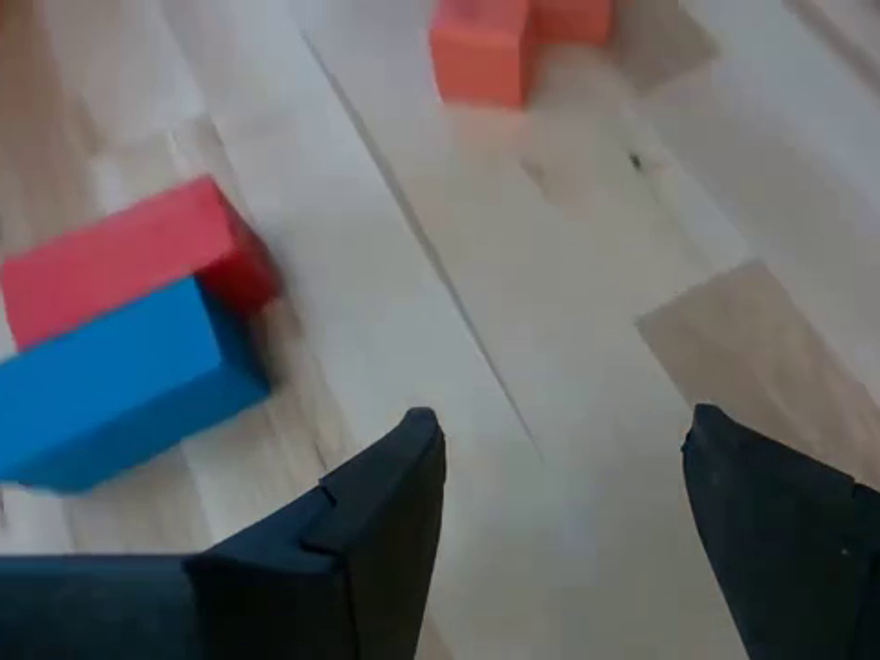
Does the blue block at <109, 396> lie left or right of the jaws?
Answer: left
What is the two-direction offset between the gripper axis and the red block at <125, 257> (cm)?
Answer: 11.2 left, 2.2 up
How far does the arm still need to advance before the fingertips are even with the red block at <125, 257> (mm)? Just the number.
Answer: 58
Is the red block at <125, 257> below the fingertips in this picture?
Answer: no
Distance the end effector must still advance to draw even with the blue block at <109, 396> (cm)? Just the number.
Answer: 3.2
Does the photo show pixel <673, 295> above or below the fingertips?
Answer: above
